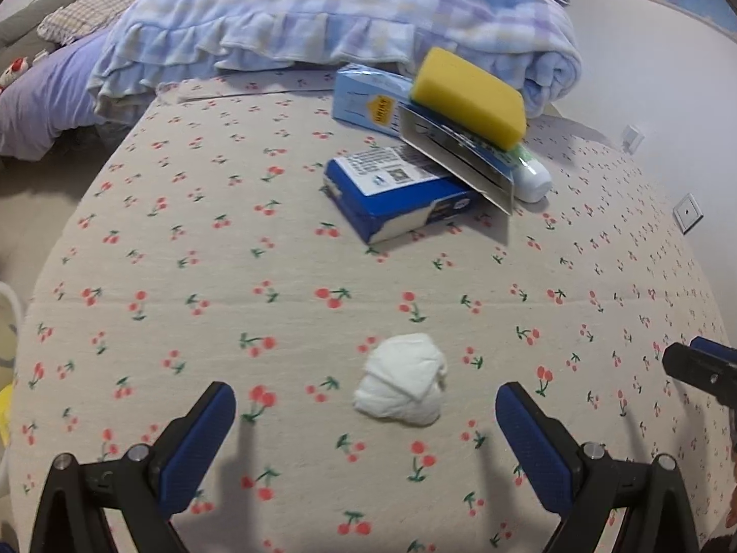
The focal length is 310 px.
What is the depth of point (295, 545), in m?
0.098
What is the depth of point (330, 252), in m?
0.176
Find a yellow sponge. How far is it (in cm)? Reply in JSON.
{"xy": [469, 98], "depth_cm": 17.3}
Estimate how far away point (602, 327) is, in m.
0.180
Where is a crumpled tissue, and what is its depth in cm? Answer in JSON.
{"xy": [403, 380], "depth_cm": 12.3}
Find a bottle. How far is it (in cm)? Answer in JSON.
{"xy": [530, 174], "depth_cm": 21.6}
